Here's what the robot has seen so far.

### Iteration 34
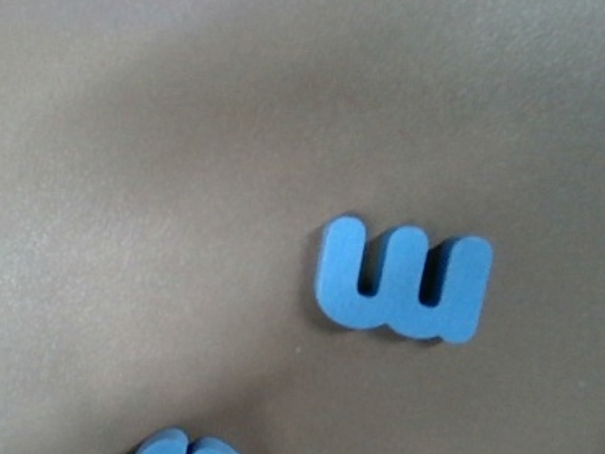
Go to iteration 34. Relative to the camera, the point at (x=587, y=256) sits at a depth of 15 centimetres.

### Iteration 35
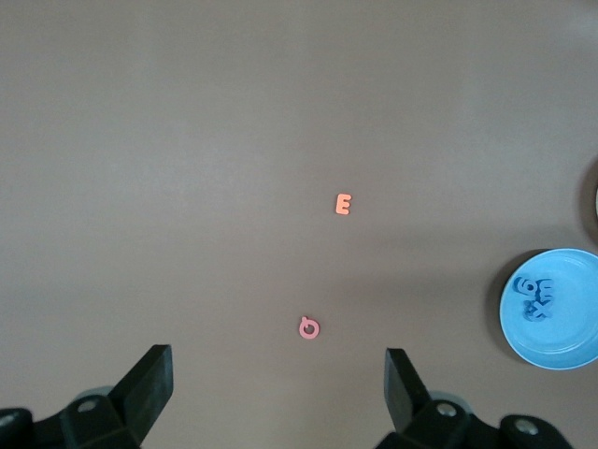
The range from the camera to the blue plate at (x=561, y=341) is 60 centimetres.
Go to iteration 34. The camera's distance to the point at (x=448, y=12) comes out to 15 centimetres.
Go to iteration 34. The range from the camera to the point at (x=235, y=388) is 15 centimetres.
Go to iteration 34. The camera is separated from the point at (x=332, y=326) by 15 centimetres.
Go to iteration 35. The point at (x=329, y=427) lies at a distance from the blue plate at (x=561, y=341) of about 41 centimetres.
